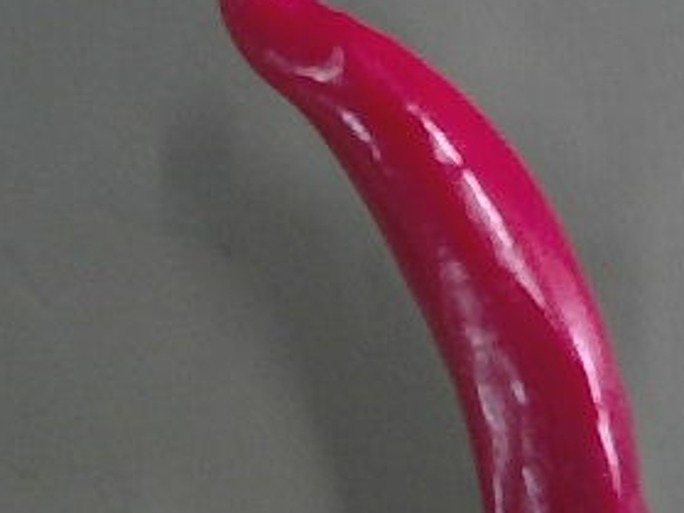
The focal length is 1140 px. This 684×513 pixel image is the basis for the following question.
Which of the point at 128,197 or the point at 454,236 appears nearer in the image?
the point at 454,236

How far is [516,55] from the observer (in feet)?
0.58

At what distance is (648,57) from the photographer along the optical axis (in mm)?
175

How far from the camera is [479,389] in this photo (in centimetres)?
14.9

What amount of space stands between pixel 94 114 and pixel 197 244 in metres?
0.03

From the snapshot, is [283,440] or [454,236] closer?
[454,236]

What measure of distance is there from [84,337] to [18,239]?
1.9 cm

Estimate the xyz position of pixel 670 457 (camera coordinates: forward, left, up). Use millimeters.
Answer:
(177, -52, -32)

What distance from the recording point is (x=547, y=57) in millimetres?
177

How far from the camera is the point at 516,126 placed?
7.04 inches

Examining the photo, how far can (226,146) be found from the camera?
183mm

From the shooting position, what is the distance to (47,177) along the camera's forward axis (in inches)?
7.38

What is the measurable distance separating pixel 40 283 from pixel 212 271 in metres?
0.03

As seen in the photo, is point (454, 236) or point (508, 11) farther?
point (508, 11)

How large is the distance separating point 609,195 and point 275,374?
0.06 meters

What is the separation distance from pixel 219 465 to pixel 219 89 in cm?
5.9

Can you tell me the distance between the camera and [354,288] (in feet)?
0.60

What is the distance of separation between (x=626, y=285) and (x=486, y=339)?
0.133 ft

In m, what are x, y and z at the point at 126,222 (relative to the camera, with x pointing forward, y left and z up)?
(0.186, 0.033, 0.006)

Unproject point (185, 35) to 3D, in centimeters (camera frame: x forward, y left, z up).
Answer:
(18.3, 2.4, 3.5)

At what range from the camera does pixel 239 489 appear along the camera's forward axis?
0.19m
